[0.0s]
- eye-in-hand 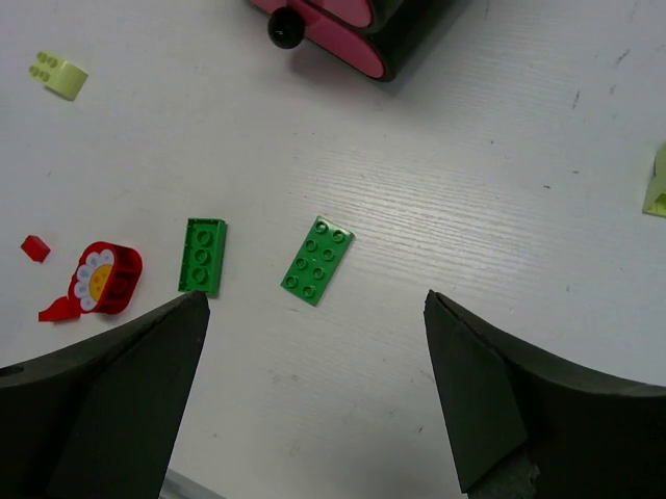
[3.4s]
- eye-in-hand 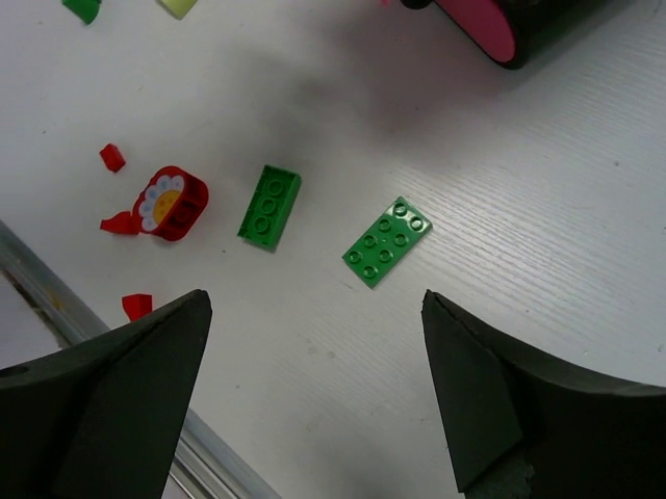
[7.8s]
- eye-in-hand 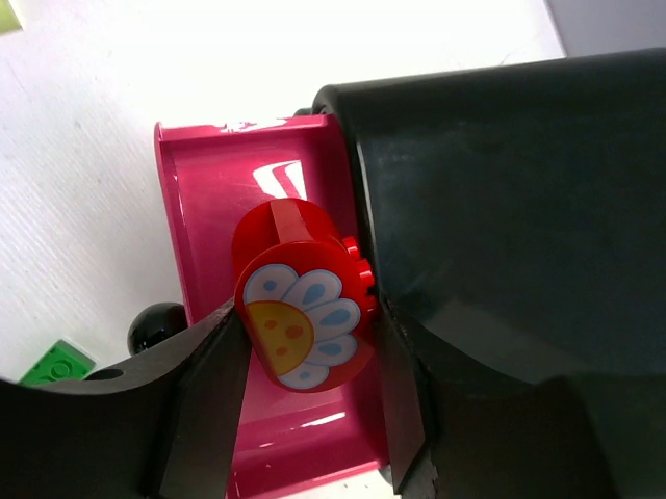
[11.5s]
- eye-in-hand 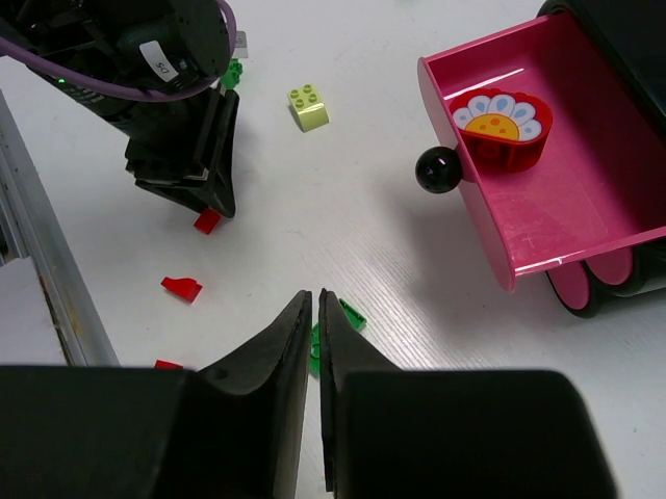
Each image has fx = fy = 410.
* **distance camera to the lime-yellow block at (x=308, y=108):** 17.9 inches
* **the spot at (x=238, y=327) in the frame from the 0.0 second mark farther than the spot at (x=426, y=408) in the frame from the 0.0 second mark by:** 1.8 inches
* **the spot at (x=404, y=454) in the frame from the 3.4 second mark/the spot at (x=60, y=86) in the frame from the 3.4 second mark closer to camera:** the spot at (x=404, y=454) in the frame from the 3.4 second mark
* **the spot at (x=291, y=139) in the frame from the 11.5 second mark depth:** 18.3 inches
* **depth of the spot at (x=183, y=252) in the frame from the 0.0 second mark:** 13.6 inches
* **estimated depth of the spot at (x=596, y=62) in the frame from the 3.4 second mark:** 11.1 inches
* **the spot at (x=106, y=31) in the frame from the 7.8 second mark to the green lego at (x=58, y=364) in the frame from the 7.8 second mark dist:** 9.5 inches
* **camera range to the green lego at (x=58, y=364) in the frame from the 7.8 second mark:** 11.7 inches
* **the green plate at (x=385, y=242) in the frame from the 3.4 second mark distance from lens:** 11.7 inches
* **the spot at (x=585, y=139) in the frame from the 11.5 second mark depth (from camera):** 10.4 inches
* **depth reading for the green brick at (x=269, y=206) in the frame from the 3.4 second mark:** 13.1 inches
